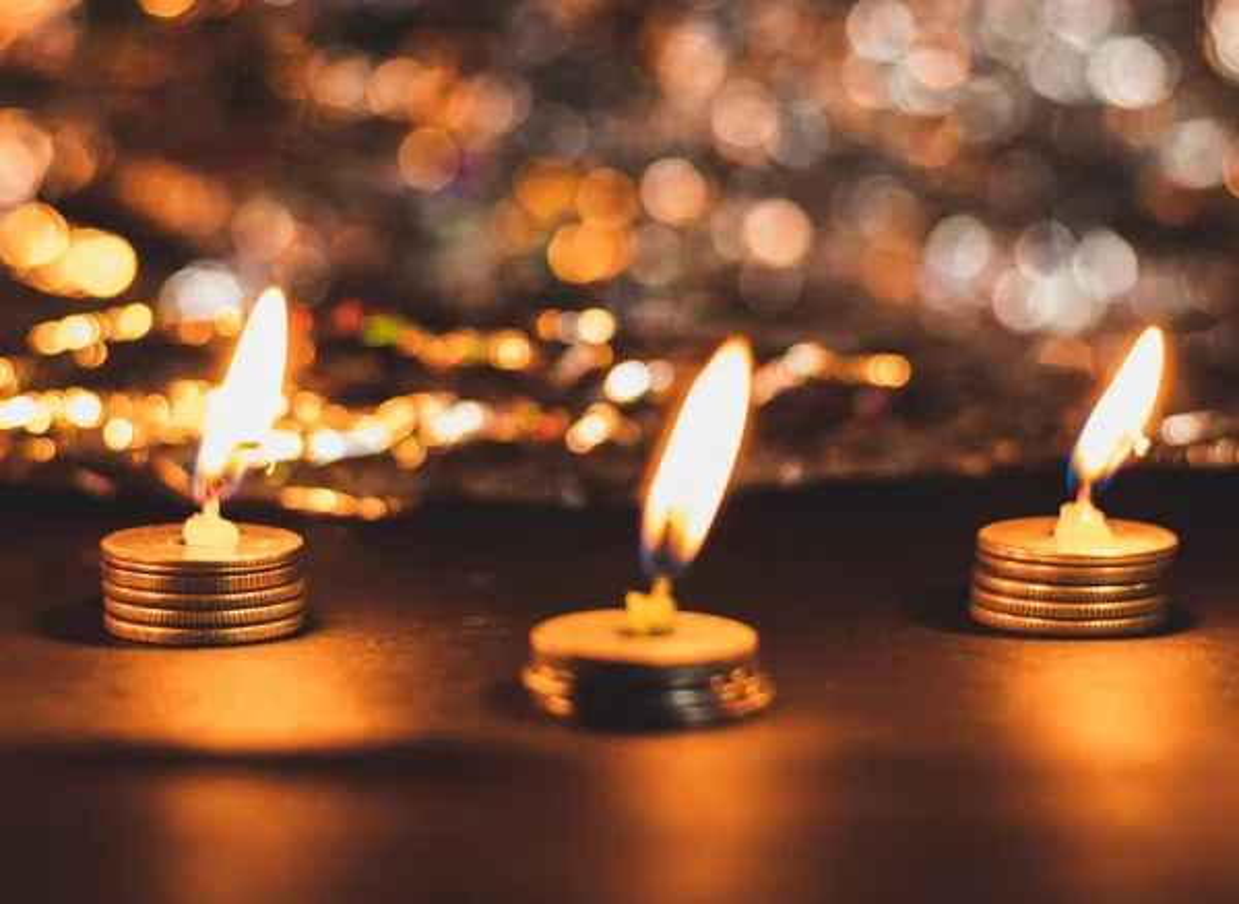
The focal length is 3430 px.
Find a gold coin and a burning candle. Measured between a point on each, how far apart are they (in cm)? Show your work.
Gold coin: at (1066, 626), depth ~ 40.6 cm
Burning candle: at (651, 624), depth ~ 36.1 cm
Gap in the image plane ~ 5.0 cm
Depth gap = 40.6 - 36.1 = 4.5 cm
Distance = sqrt(gap in the image plane**2 + depth gap**2) = sqrt(5.0**2 + 4.5**2) = 6.7 cm
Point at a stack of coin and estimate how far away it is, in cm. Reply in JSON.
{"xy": [1070, 580], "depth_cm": 40.5}
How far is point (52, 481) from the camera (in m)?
0.505
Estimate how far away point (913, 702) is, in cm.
37.6
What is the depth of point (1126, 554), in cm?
40.6
